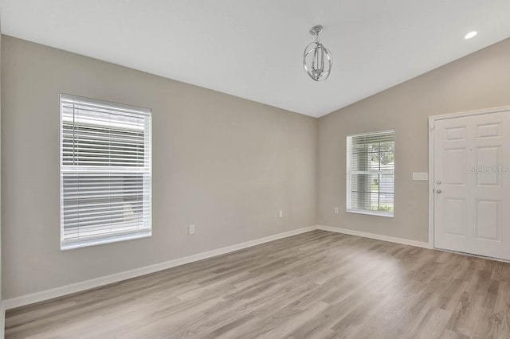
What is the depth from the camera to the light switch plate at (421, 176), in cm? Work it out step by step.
Edge pixels: (412, 176), (428, 176)
Actual span parallel to the image plane ≈ 25.6 cm
Span in the image = 428 - 412 = 16 px
Focal length ≈ 270 px
Depth = focal length · actual span / span in the image = 270 · 25.6 / 16 = 432.0 cm
